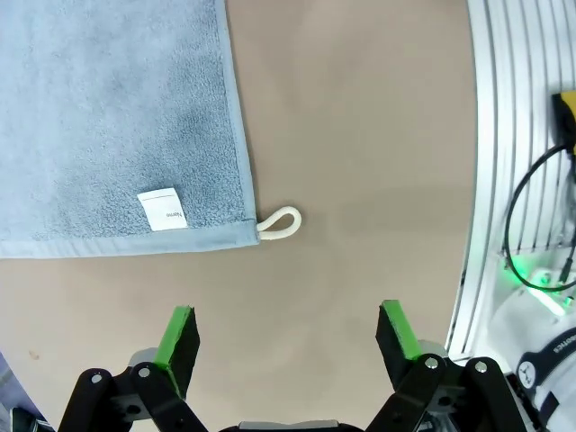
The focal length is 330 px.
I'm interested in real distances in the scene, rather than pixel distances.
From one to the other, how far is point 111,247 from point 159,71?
0.15 metres

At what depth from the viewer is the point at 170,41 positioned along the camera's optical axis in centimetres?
18.9

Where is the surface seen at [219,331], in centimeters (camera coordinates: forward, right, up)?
(26.9, -5.9, -9.5)

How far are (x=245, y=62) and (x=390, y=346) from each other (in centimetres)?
18.3

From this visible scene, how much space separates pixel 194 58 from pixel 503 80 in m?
0.34

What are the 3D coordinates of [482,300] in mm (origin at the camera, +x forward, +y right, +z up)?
(407, 286, -114)

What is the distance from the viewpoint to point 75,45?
7.39 inches

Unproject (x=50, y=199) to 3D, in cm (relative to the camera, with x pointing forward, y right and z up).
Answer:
(23.4, -20.7, 2.0)

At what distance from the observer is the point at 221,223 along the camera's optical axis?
9.18 inches

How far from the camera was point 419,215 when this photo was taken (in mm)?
223

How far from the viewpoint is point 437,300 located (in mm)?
247

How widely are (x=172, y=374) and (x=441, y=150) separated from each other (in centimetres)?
20.8

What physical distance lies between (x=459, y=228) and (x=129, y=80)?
0.27 m

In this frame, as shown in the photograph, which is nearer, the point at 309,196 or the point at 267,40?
the point at 267,40

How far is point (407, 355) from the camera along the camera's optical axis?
0.10 meters

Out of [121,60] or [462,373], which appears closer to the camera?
[462,373]

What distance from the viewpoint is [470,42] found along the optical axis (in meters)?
0.18

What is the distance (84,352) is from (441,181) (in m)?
0.39

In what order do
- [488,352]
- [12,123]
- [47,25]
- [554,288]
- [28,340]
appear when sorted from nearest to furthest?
[47,25] < [12,123] < [28,340] < [554,288] < [488,352]

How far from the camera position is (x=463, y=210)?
0.22 meters

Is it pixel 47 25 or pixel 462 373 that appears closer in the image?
pixel 462 373

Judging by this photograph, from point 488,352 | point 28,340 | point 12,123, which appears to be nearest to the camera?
point 12,123

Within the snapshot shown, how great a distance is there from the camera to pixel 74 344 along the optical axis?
0.967ft
